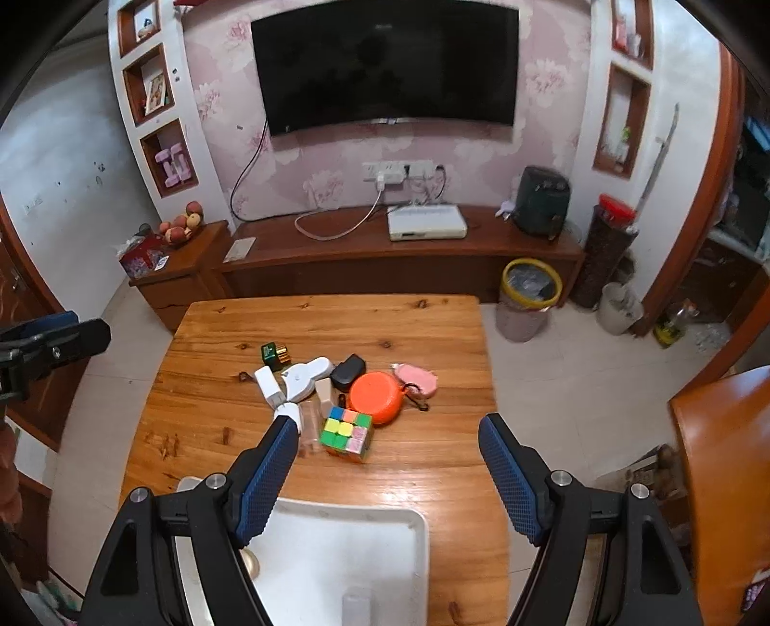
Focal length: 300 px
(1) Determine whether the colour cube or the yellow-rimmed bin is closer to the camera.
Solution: The closer one is the colour cube.
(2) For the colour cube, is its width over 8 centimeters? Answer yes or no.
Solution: No
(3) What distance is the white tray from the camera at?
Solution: The depth is 29.7 centimeters.
